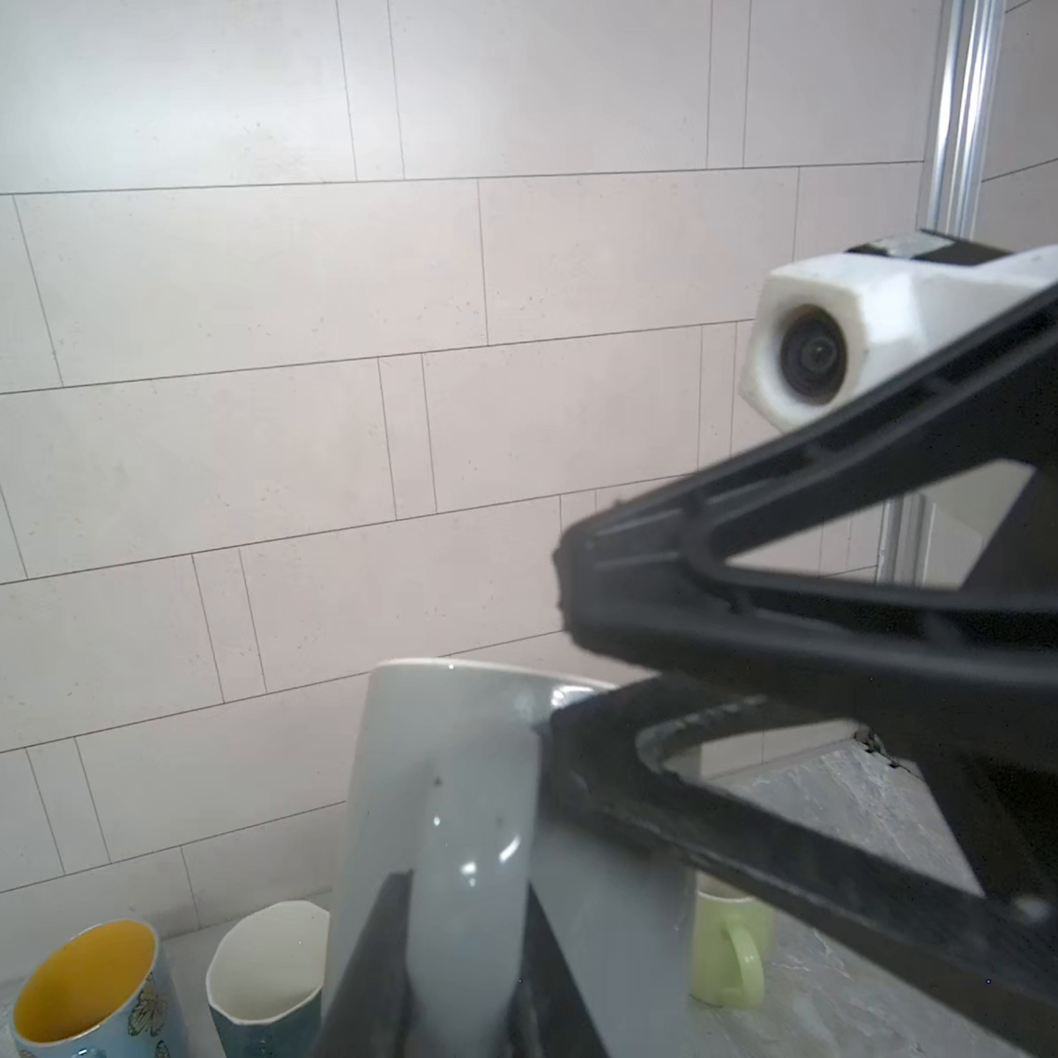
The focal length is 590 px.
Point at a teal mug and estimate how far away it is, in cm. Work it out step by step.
Pixel: (71, 1004)
Edge pixels: (22, 988), (173, 988)
Size in the image = 173 − 22 = 151 px
Real size ≈ 9.2 cm
Depth = focal length × real size ÷ size in the image = 590 × 9.2 ÷ 151 = 35.9 cm
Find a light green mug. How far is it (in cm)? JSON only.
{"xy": [724, 986], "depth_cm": 41.5}
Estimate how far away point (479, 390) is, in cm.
52.2
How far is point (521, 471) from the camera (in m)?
0.551
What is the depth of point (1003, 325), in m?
0.076
